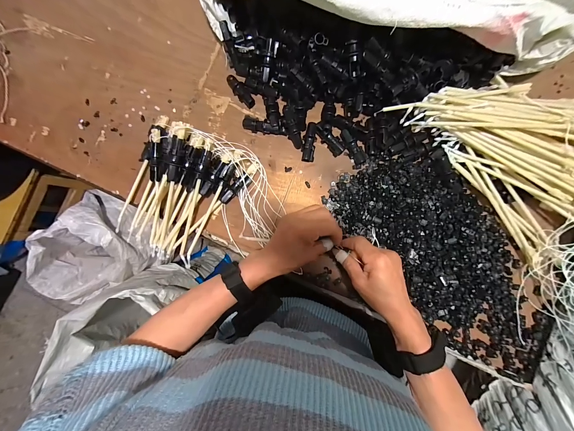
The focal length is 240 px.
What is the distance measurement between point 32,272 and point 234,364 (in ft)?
2.45

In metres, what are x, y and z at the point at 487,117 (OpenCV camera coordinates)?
(0.297, -0.146, 0.358)

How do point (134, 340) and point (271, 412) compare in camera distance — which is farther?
point (134, 340)

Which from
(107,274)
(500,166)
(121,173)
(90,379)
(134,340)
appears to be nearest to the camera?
(90,379)

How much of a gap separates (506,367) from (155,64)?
0.80 metres

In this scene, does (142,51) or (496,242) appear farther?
(142,51)

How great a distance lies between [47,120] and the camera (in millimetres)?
485

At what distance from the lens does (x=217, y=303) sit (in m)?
0.31

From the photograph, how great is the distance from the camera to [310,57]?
15.61 inches

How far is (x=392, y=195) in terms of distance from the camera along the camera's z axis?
0.39m

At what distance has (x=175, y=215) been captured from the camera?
430mm

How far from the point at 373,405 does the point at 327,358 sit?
5.3cm

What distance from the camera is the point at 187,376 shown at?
0.23 meters

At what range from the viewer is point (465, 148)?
39.4 centimetres

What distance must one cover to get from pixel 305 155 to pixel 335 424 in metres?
0.36

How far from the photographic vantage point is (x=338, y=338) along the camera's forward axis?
0.36 meters

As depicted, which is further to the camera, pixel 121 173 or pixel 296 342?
pixel 121 173

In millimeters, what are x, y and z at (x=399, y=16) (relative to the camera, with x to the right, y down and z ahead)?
(139, -245, 297)

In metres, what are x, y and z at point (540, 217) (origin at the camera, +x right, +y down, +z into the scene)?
(0.412, 0.004, 0.393)

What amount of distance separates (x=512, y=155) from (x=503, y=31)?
0.17m

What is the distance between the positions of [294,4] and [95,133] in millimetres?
434

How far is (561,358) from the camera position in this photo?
14.65 inches

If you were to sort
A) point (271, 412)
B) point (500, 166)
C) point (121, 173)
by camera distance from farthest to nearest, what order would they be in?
point (121, 173) → point (500, 166) → point (271, 412)
